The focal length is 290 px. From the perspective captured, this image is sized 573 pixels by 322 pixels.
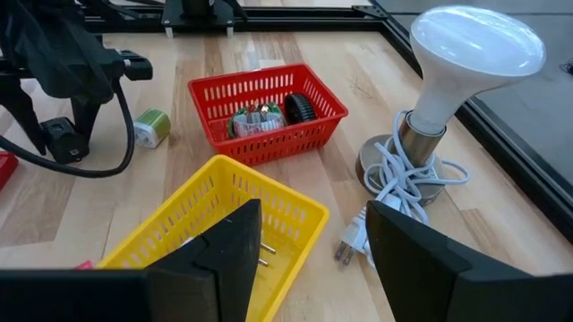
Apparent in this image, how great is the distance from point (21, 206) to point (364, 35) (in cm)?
60.7

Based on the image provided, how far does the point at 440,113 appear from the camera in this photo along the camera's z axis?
256mm

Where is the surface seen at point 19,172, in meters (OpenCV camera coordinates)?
(-0.274, 0.009, 0.296)

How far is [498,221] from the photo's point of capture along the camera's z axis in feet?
1.014

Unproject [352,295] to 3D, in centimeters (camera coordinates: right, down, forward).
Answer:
(5.5, 11.1, 24.3)

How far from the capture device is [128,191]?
292 mm

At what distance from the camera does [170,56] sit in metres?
0.473

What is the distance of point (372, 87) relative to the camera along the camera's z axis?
0.465 m

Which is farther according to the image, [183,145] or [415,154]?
[183,145]

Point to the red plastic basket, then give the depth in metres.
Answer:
[283,141], 0.312 metres

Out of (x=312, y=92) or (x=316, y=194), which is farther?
(x=312, y=92)

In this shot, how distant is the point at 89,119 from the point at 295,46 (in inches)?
14.37

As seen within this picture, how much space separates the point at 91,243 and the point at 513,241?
40.4cm

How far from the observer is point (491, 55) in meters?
0.201

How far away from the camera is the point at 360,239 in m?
0.250

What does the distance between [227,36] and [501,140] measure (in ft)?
1.538

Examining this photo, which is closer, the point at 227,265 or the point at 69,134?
the point at 227,265

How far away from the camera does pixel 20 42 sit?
22.9cm
